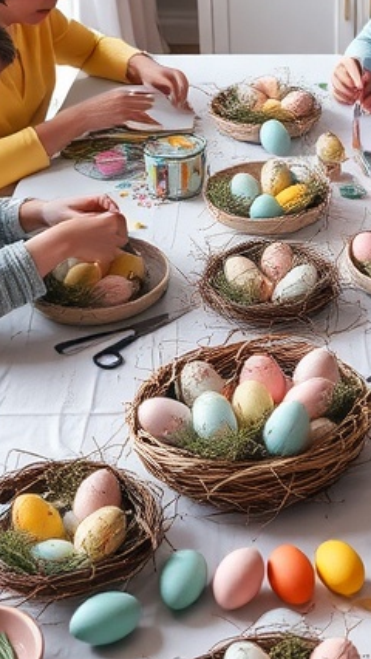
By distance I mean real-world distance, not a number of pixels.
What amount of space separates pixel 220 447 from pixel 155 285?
441 mm

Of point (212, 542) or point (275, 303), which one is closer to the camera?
point (212, 542)

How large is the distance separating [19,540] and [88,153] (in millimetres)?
1027

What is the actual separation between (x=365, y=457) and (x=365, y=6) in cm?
268

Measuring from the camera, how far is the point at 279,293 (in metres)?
1.64

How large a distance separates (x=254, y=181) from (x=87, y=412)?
56 cm

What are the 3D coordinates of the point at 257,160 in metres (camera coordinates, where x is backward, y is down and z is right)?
(-2.10, -0.28, 0.12)

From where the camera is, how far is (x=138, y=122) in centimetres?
226

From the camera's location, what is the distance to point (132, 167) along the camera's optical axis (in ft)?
6.97

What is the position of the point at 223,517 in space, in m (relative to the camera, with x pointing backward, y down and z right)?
(-1.35, 0.19, 0.04)

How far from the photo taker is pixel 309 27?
3879 mm

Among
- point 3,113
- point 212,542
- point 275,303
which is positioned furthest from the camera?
point 3,113

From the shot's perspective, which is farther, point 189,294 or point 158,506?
point 189,294

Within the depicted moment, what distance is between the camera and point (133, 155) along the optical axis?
2153mm

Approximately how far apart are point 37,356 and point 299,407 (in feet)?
1.43

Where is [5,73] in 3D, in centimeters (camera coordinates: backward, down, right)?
(-226, -45, -32)

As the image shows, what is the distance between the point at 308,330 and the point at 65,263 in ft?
1.10

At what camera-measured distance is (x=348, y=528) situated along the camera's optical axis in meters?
1.32

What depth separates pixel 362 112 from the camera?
7.33 feet

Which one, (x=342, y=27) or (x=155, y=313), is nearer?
(x=155, y=313)

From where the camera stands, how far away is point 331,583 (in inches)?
48.2

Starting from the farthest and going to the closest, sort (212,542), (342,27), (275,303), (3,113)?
(342,27)
(3,113)
(275,303)
(212,542)

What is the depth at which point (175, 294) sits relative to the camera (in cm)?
173
